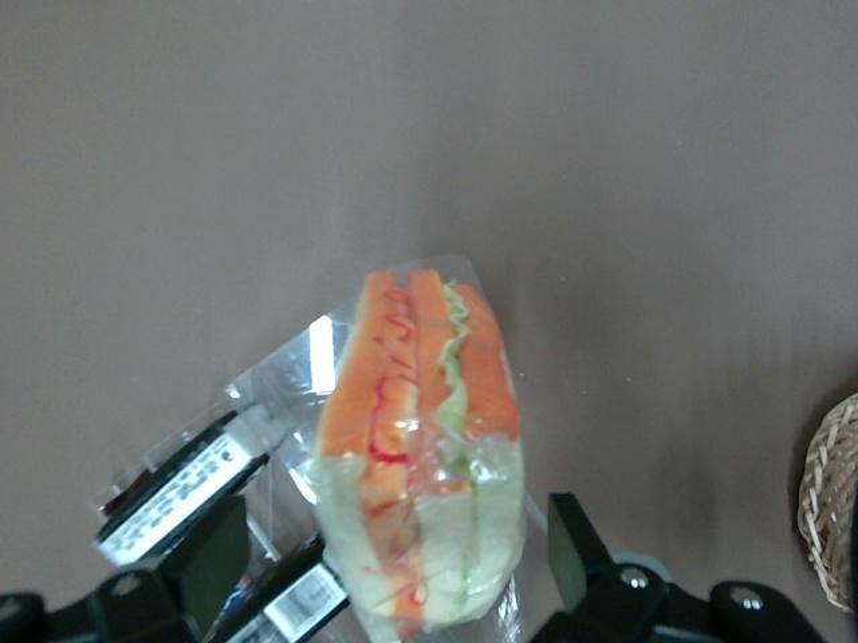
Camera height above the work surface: 368 millimetres.
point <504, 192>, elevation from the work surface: 0 millimetres.
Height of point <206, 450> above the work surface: 136 millimetres.
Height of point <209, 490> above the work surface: 137 millimetres.
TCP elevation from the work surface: 214 millimetres.
